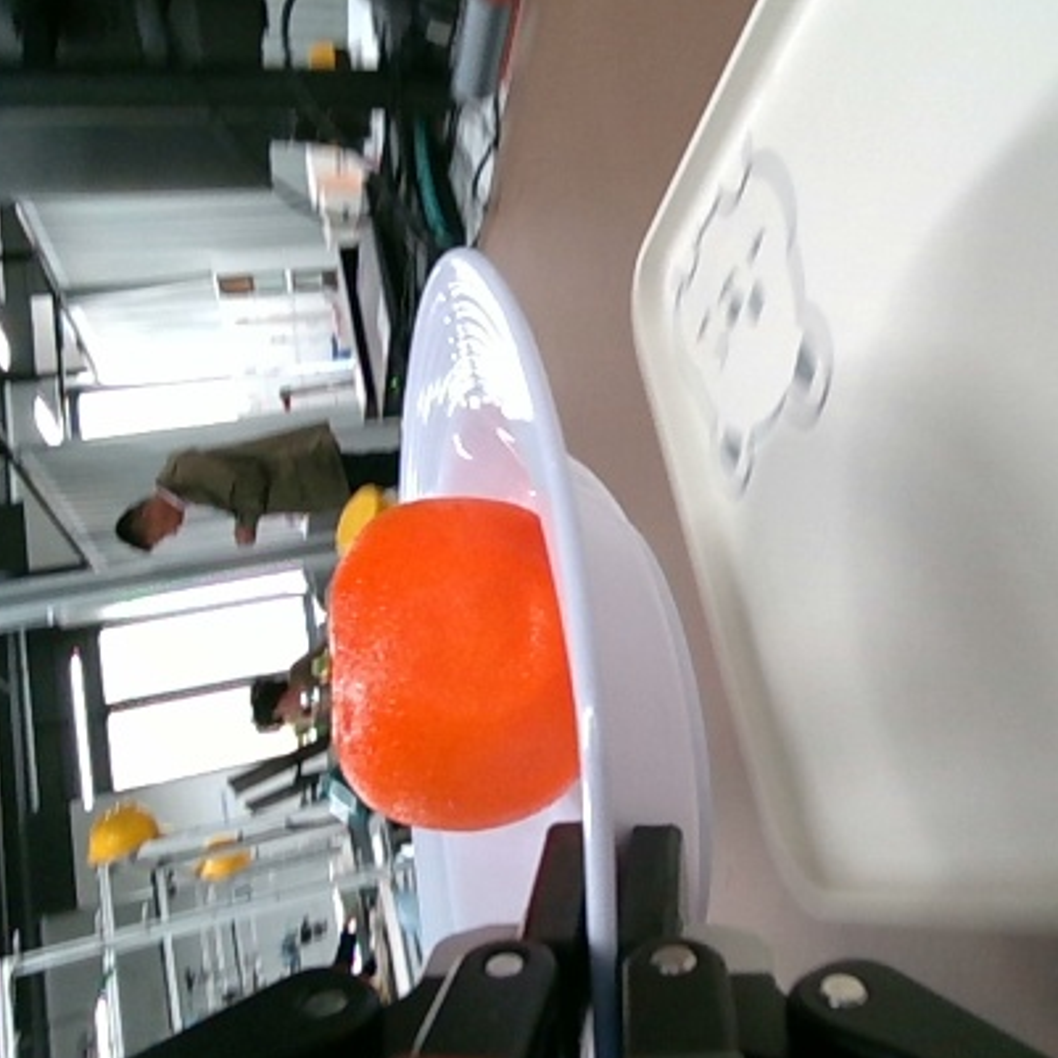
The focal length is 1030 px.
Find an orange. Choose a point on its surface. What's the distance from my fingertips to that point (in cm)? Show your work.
Where the fingertips would meet: pixel (617, 877), depth ≈ 16.4 cm
Orange: pixel (452, 687), depth ≈ 19.6 cm
Ahead = object depth − fingertip depth = 19.6 − 16.4 = 3.2 cm
Right of the fingertips ≈ -3.4 cm
Down from the fingertips ≈ -2.5 cm
Straight-line distance = √(ahead² + right² + down²) = √(3.2² + (-3.4)² + (-2.5)²) = 5.3 cm
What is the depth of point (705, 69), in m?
0.379
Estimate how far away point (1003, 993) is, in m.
0.287
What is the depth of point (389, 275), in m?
1.010
